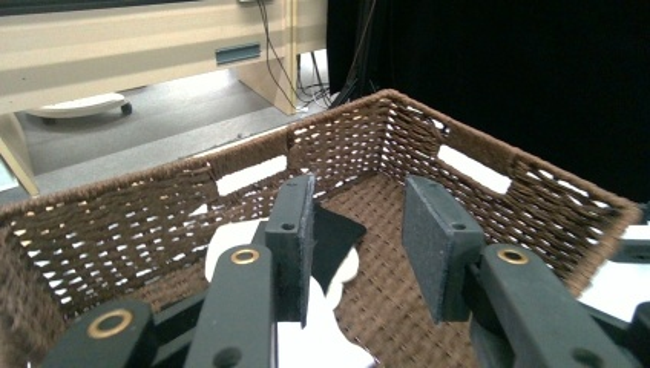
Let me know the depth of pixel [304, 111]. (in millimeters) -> 1941 millimeters
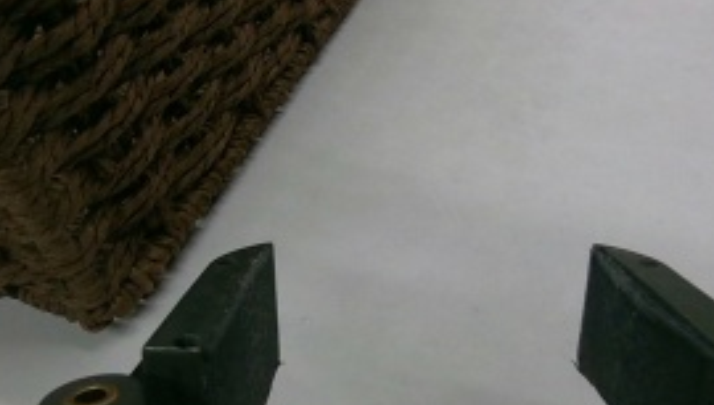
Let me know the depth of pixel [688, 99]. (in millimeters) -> 189 millimeters
